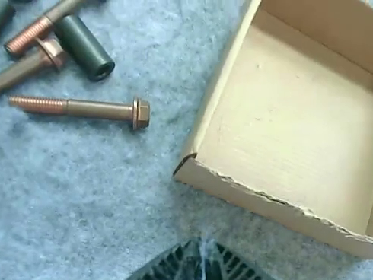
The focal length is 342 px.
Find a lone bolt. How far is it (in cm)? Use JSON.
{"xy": [82, 108], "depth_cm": 19.6}
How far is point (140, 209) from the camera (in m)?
0.20
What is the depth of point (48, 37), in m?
0.20
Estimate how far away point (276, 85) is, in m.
0.25
